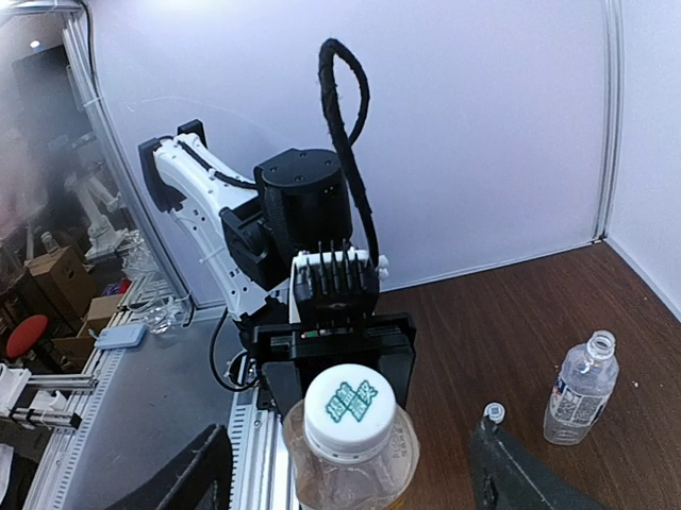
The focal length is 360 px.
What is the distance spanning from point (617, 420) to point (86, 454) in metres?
0.906

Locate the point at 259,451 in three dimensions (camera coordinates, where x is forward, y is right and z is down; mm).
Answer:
(481, -131, 301)

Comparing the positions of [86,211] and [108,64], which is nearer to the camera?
[108,64]

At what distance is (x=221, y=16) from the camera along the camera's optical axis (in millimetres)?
481

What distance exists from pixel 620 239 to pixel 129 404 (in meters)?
1.128

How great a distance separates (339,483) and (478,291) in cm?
61.4

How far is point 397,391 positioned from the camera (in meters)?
0.183

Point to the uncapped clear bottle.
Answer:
(580, 388)

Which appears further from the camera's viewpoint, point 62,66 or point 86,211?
point 86,211

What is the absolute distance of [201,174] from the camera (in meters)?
0.363

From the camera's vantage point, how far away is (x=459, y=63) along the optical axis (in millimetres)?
549

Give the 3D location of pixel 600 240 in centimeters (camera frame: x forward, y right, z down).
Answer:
(71.0, 60.5, -2.9)

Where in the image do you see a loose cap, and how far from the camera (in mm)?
(494, 411), 450 mm

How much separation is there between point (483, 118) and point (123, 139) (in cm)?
68.0

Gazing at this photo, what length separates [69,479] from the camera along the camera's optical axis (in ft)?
1.455

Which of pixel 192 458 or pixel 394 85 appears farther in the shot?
pixel 394 85

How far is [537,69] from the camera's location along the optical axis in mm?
553

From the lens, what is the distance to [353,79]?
1.832 feet

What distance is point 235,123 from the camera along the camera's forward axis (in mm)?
586
